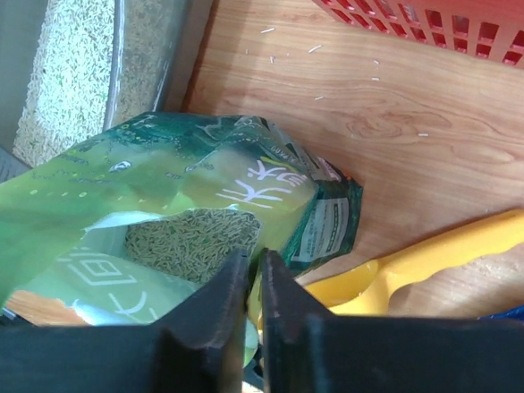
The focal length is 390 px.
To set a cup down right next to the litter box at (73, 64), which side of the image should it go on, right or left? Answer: Left
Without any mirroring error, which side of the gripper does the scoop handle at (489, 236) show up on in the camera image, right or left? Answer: Right
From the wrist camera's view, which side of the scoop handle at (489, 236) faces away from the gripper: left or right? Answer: Right
